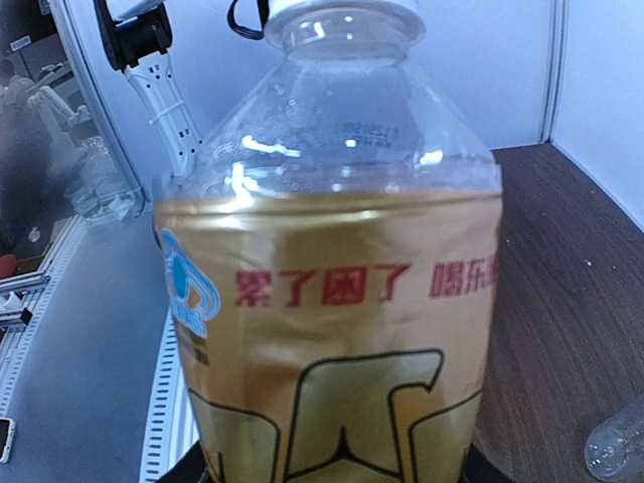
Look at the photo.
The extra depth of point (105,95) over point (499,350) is 20.2cm.
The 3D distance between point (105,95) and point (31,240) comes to 248.4cm.
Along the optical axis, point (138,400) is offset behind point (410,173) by 32.1cm.
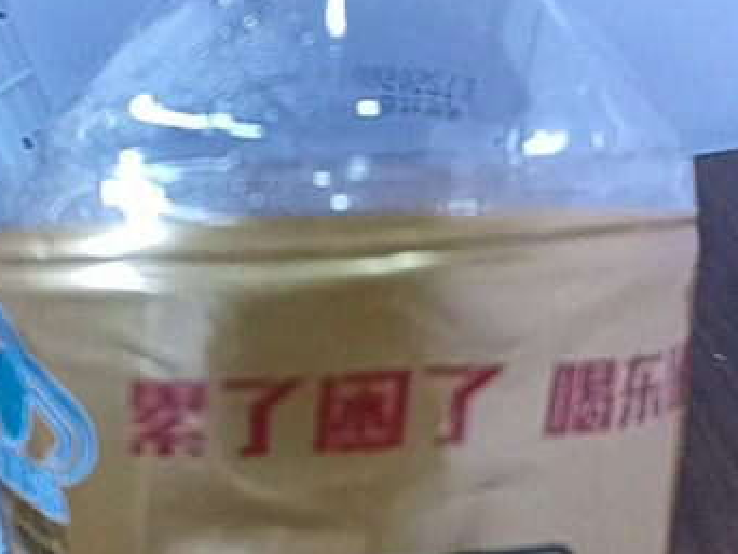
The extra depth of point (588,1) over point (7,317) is 61.0cm.
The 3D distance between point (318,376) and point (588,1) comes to 70.7cm.
